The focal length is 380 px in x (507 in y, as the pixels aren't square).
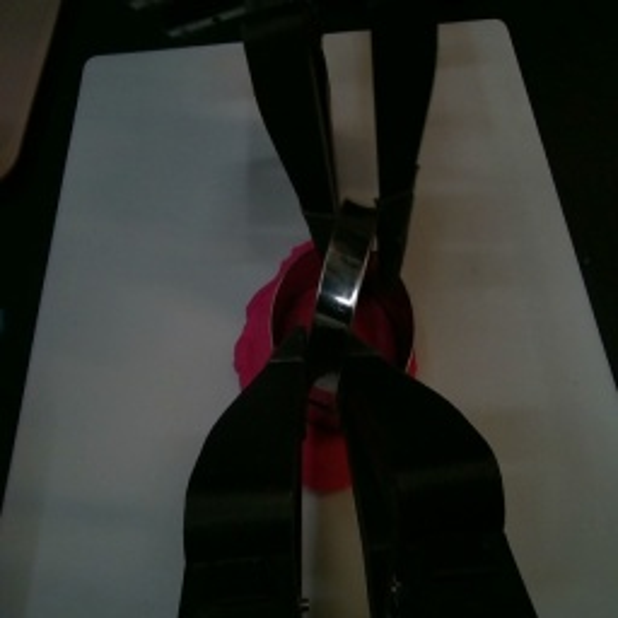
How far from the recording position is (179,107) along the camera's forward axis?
179mm

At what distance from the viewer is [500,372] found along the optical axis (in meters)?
0.151

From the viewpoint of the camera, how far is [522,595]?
6.4 cm

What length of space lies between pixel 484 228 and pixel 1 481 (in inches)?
8.25

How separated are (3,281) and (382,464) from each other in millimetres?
169

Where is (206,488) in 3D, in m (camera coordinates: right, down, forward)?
(-0.020, 0.025, 0.072)

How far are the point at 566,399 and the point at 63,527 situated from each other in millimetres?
197

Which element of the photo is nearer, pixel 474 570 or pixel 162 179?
pixel 474 570

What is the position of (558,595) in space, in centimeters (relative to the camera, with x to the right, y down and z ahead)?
(8.9, 7.6, 13.4)

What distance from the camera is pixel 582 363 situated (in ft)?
0.503

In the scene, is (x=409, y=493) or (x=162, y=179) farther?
(x=162, y=179)

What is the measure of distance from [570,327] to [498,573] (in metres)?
0.121

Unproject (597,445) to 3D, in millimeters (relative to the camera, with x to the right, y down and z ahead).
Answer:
(113, 39, 147)

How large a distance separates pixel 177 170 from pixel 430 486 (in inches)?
5.94

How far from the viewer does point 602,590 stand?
0.434ft

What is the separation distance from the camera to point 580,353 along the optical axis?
154 mm

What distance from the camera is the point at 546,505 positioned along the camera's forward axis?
0.141 metres

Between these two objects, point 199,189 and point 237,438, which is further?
point 199,189

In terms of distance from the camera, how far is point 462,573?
0.217ft

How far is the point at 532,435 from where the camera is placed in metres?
0.147
